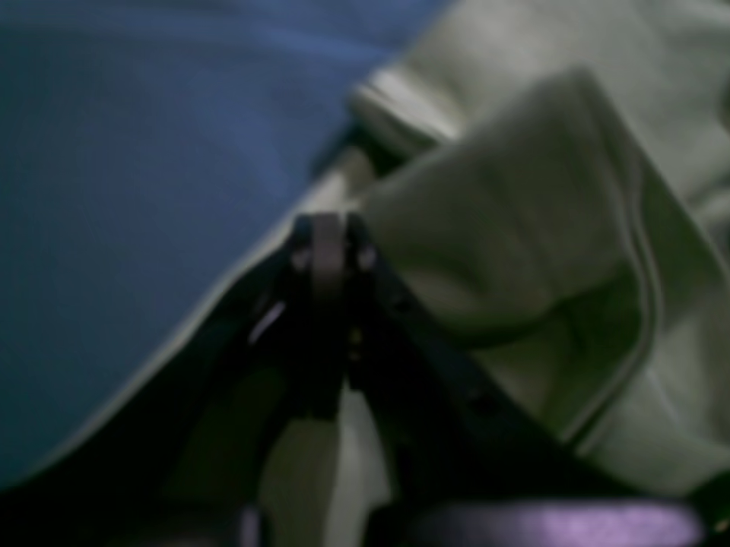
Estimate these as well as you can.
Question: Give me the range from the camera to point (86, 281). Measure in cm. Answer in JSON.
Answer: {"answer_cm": 11.1}

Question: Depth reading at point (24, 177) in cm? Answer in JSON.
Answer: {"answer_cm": 11.0}

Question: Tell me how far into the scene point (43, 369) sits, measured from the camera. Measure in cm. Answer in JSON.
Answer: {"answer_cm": 10.3}

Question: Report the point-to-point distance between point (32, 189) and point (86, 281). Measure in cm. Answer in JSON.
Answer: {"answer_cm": 3.1}

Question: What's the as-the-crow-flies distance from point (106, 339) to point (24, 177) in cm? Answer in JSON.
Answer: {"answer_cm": 5.3}

